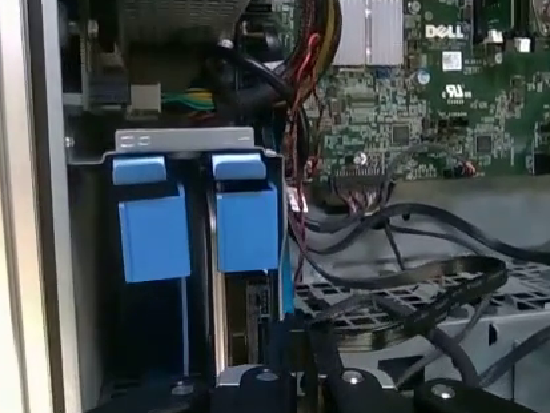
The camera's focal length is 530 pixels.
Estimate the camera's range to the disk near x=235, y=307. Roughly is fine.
It's 18 cm away.
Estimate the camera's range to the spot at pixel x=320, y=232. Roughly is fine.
It's 32 cm away.
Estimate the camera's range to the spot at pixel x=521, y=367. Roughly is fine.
It's 26 cm away.
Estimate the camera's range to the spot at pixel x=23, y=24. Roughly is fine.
It's 29 cm away.
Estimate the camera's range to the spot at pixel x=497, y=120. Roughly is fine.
It's 34 cm away.
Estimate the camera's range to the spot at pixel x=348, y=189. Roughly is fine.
It's 32 cm away.
